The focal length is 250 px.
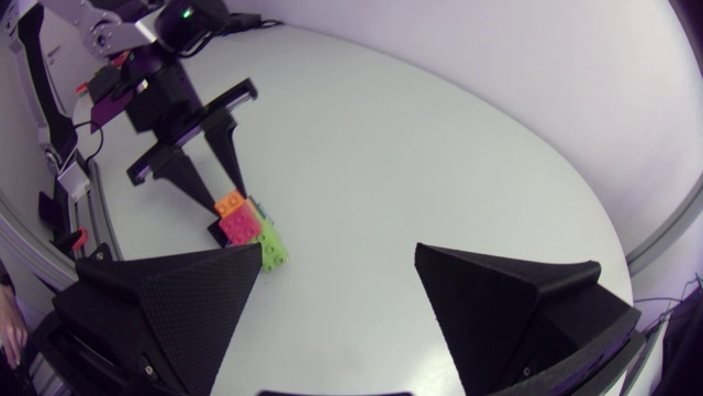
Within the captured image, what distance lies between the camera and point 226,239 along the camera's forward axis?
0.261 metres

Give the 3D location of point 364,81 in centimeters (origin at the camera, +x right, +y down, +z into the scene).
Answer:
(5.6, -26.4, 60.0)

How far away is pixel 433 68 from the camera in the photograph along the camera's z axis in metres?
0.688

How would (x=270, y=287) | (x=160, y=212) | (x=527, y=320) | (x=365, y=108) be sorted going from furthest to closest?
1. (x=365, y=108)
2. (x=160, y=212)
3. (x=270, y=287)
4. (x=527, y=320)

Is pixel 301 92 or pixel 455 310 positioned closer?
pixel 455 310

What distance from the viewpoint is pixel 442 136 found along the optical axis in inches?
18.92

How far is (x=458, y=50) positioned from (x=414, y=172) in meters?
0.467

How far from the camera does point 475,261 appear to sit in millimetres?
66

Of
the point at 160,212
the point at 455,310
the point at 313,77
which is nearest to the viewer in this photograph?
the point at 455,310

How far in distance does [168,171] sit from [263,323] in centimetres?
19.3

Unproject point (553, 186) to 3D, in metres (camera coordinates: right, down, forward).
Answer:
(0.488, 0.003, 0.426)

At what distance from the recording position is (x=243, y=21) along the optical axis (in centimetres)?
86.3

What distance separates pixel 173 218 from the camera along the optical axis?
314 millimetres

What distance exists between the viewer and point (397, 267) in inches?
11.90

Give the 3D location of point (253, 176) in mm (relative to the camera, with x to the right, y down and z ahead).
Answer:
(-140, -14, 378)

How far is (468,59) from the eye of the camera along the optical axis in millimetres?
592

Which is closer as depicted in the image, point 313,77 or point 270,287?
point 270,287

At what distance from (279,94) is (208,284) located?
1.764 feet

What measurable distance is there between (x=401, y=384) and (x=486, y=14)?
79.0 cm

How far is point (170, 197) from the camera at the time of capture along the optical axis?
0.337 meters

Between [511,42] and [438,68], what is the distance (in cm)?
25.5

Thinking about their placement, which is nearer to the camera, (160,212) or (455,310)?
(455,310)

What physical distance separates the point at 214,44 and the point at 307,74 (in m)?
0.521
